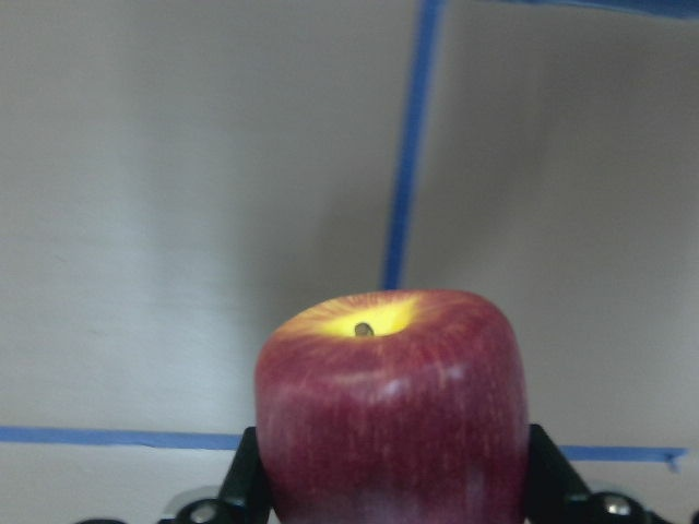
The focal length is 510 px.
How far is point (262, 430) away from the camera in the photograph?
0.444 feet

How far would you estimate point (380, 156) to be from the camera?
0.801 ft

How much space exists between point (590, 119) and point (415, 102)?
0.276ft

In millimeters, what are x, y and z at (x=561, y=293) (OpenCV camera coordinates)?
(108, 15, 261)

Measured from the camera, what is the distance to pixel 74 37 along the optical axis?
0.753 ft

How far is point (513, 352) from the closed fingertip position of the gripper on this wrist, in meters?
0.05

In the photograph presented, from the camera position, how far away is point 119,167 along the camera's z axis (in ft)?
0.80

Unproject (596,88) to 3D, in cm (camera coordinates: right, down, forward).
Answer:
(11.5, -8.3, 23.8)

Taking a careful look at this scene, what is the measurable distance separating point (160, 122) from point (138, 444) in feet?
0.57

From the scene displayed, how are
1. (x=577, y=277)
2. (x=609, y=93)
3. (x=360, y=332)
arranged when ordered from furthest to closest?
1. (x=577, y=277)
2. (x=609, y=93)
3. (x=360, y=332)

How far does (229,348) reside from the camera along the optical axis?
0.27 meters

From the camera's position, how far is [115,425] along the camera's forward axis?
0.903 ft

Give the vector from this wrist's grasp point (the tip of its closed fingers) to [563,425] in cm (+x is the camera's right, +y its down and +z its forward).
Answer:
(10.4, 3.1, 11.9)

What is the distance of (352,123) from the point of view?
0.789 feet

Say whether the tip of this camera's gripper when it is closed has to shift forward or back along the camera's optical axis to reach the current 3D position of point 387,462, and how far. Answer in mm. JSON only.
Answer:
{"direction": "back", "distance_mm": 44}

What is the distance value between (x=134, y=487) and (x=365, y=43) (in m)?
0.27

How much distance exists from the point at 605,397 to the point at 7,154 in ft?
1.08

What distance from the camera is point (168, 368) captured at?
0.27 meters

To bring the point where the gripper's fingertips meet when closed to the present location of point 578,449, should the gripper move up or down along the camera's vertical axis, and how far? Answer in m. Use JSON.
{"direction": "down", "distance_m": 0.046}

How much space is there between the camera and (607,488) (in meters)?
0.28

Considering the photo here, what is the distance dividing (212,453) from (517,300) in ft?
0.61

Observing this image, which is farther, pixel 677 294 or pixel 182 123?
pixel 677 294

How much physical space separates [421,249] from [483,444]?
0.14 metres

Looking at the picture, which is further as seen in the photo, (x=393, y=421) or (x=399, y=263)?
(x=399, y=263)

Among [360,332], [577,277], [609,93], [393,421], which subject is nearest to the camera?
[393,421]

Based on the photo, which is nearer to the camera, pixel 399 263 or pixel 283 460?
pixel 283 460

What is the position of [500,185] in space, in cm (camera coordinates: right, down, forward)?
(7.3, -3.9, 24.8)
